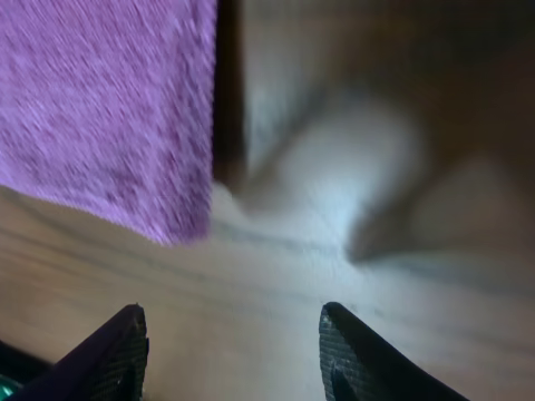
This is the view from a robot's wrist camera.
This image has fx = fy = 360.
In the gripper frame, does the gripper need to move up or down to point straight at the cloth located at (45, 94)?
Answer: Shift up.
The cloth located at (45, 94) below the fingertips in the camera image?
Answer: No.
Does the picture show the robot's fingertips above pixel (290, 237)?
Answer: No.
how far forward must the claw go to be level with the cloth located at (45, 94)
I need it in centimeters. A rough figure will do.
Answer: 5 centimeters or so.
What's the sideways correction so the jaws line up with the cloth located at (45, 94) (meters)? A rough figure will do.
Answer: I'd say 0.06 meters left.
